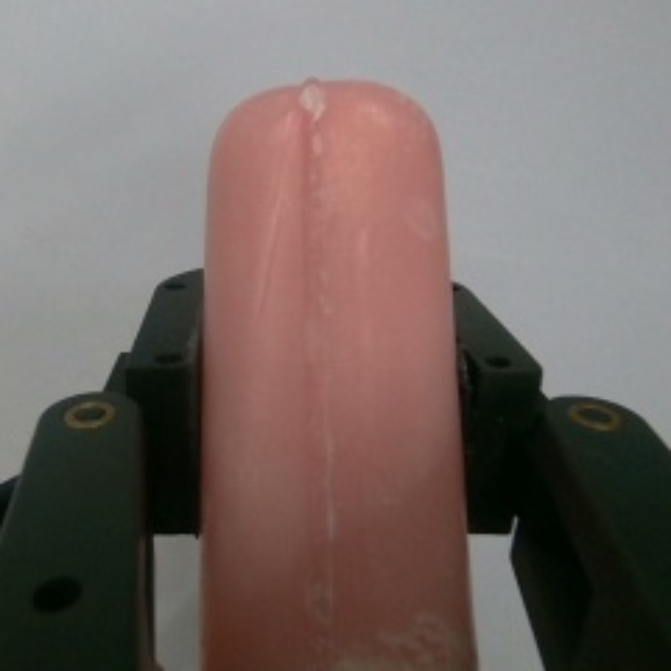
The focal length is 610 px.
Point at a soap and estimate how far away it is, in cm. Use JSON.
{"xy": [336, 566], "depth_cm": 6.7}
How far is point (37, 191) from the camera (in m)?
0.18
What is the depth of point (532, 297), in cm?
17.7
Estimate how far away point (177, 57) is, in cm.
19.7
